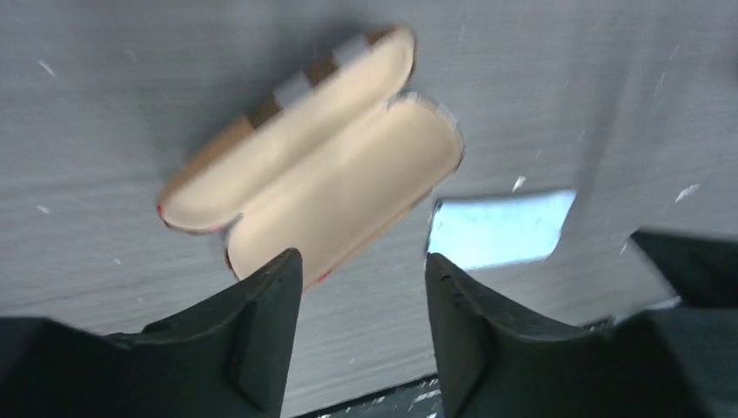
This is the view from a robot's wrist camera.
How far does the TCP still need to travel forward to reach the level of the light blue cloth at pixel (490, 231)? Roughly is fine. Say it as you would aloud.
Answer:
four inches
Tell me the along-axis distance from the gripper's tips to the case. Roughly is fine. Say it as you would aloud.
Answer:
three inches
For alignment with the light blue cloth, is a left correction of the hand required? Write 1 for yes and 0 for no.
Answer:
0
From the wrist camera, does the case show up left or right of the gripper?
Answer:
left
